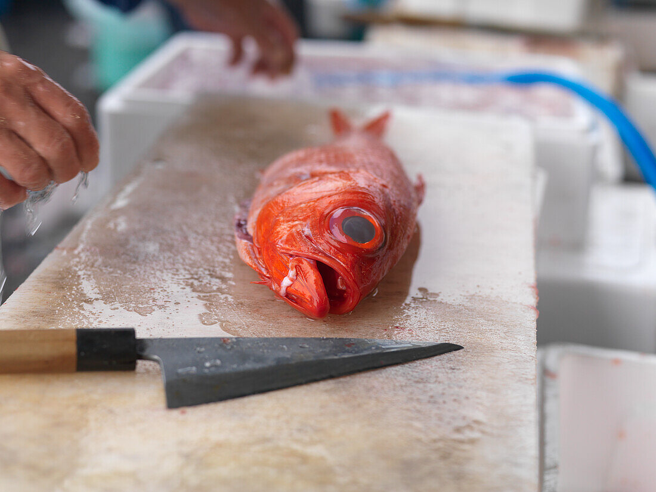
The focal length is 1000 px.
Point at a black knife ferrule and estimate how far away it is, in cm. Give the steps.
Location: (106, 349)
Endpoints: (77, 349), (136, 349)
Size in the image = 136 - 77 = 59 px
Physical size ≈ 3.2 cm
Distance from the camera = focal length * physical size / size in the image = 1000 * 3.2 / 59 = 54.2 cm
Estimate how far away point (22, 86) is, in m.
0.592
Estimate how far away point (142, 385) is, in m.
0.551
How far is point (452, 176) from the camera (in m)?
0.818
